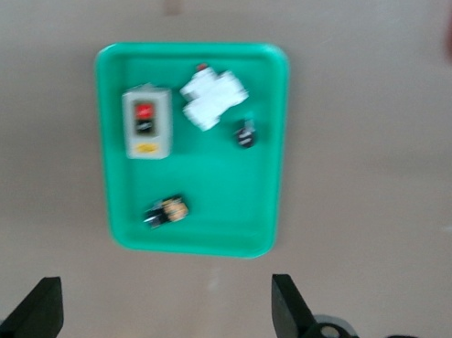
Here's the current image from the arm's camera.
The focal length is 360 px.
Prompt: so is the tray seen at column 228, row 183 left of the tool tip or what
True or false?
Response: false

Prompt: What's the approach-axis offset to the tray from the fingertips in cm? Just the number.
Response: 39.3

